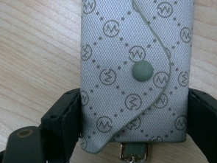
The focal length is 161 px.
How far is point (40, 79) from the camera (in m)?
0.11
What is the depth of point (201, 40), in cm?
10.6
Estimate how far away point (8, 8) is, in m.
0.10
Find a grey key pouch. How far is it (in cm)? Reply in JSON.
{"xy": [135, 70], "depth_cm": 7.0}
